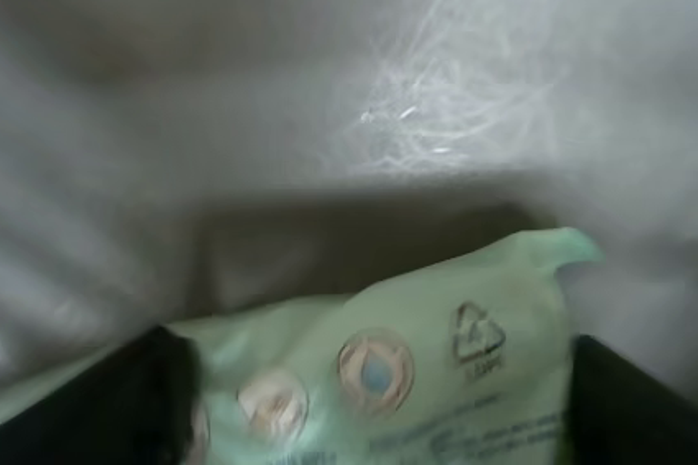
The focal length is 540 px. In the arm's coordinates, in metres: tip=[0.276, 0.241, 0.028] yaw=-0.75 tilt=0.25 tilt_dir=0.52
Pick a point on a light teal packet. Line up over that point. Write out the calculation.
Light teal packet: at (408, 373)
Spot straight below the gripper: (366, 359)
Gap right in the image ≈ 0.005 m
Gap up in the image ≈ 0.010 m (measured parallel to the ground, though from here the point appears below the landing spot)
Image right, in the arm's axes = (cos(yaw), sin(yaw)) = (cos(-0.75), sin(-0.75)) = (0.732, -0.682)
Image up, in the arm's axes = (-sin(yaw), cos(yaw)) = (0.682, 0.732)
Move = gap right * image right + gap up * image up = 0.005 * (0.732, -0.682) + 0.010 * (0.682, 0.732) = (0.010, 0.004) m
Goal = tip + move = (0.276, 0.241) + (0.010, 0.004) = (0.286, 0.245) m
Distance to move = sqrt(0.010^2 + 0.004^2) = 0.011 m
Lined up before moving (within 0.02 m)? 0.011 < 0.02, so yes
